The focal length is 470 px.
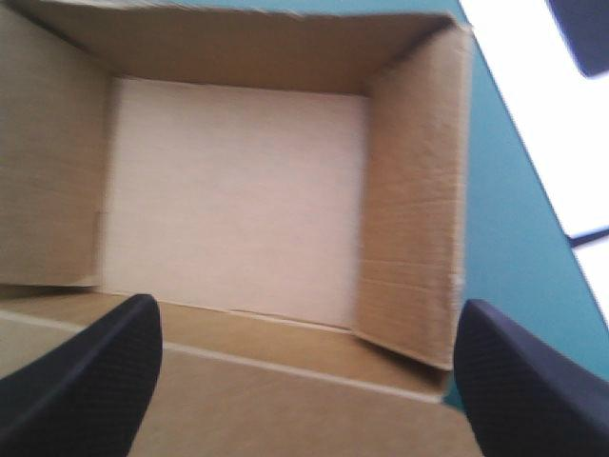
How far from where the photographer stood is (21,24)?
29.9cm

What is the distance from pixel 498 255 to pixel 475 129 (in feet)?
0.298

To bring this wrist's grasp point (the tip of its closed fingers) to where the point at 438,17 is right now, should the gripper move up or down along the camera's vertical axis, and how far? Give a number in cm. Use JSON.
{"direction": "up", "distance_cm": 13.4}

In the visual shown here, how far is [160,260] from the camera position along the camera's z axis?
367mm

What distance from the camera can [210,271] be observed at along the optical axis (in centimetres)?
35.9

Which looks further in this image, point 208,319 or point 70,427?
point 208,319

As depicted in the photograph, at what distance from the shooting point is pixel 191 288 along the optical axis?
0.360m

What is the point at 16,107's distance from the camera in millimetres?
301

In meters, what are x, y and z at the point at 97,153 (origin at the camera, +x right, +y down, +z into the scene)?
(-0.164, -0.042, 0.376)

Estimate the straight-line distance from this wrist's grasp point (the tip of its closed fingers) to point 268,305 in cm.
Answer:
23.1

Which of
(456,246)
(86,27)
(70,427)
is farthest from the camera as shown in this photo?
(86,27)

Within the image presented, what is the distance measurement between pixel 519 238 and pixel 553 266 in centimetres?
2.8

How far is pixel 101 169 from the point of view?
38.1cm

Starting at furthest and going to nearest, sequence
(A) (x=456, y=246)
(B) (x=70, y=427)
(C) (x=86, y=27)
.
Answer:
1. (C) (x=86, y=27)
2. (A) (x=456, y=246)
3. (B) (x=70, y=427)

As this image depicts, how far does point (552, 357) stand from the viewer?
9.1 cm

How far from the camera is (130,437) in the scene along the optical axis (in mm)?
105

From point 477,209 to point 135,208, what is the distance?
10.24 inches

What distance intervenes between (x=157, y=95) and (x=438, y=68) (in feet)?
0.750

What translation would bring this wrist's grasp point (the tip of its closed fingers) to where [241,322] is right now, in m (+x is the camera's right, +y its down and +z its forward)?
(-0.044, 0.047, 0.197)

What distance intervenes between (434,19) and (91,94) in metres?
0.258

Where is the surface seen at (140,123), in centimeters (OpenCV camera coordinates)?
(-13.3, -6.7, 38.4)

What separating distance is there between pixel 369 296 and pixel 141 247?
0.598ft

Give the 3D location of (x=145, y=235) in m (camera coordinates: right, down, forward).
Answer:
(-0.125, 0.023, 0.372)

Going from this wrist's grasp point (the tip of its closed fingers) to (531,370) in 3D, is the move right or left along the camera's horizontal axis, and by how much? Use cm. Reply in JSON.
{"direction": "right", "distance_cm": 4.0}

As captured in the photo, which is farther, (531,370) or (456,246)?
(456,246)

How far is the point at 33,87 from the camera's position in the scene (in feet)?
1.024

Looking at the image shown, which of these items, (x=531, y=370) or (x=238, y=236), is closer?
(x=531, y=370)
